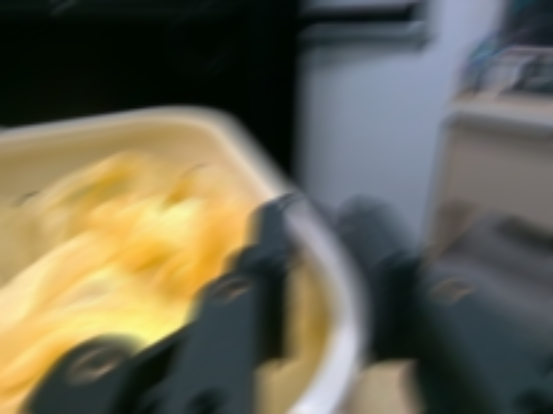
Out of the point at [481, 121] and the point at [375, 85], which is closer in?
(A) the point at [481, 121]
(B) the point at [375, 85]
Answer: A
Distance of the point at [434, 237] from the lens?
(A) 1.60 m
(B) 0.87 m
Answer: A
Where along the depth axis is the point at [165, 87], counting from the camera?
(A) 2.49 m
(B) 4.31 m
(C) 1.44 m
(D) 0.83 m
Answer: C
